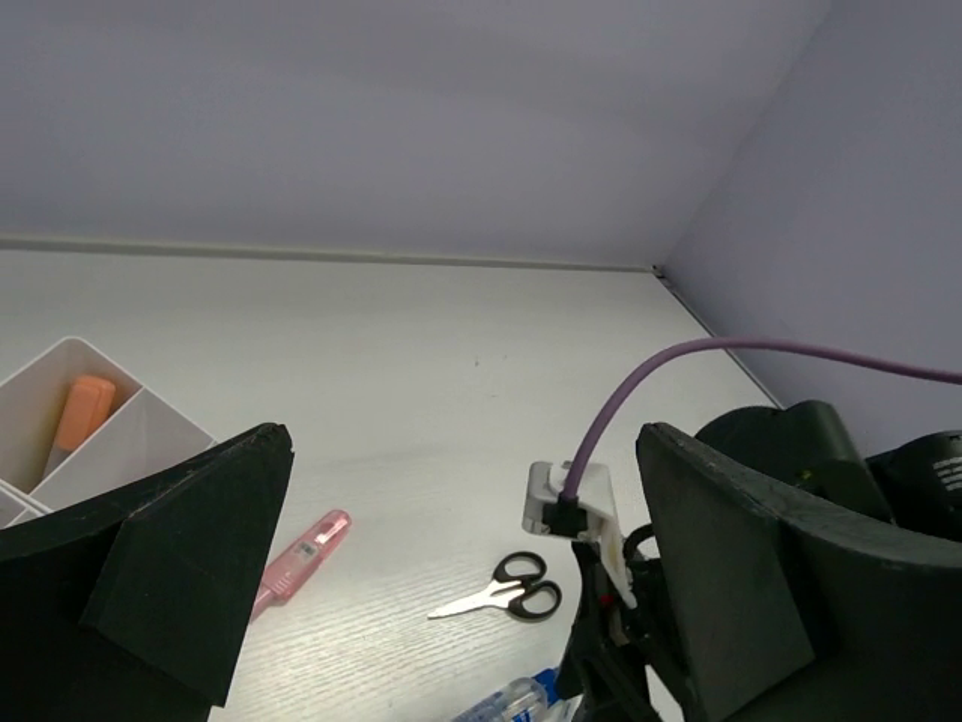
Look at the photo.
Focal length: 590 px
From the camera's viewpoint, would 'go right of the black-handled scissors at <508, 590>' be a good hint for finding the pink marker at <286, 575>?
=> no
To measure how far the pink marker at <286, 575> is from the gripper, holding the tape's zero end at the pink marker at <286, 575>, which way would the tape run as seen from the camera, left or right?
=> right
